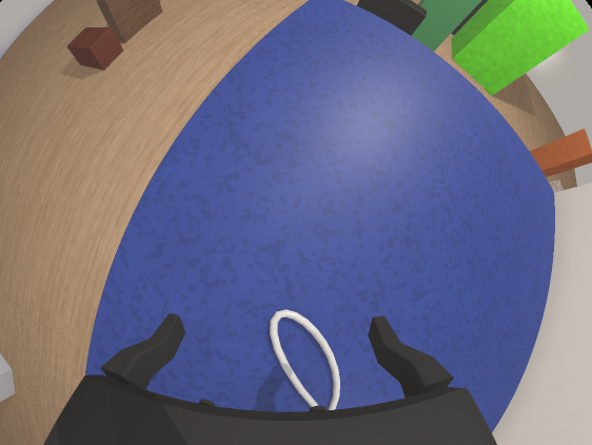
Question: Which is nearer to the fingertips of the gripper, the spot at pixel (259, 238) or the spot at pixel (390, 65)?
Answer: spot at pixel (259, 238)

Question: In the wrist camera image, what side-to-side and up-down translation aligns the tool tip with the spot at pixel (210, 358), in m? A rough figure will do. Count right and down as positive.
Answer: [-0.06, 0.06]

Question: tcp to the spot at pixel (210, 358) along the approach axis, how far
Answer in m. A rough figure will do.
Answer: 0.03

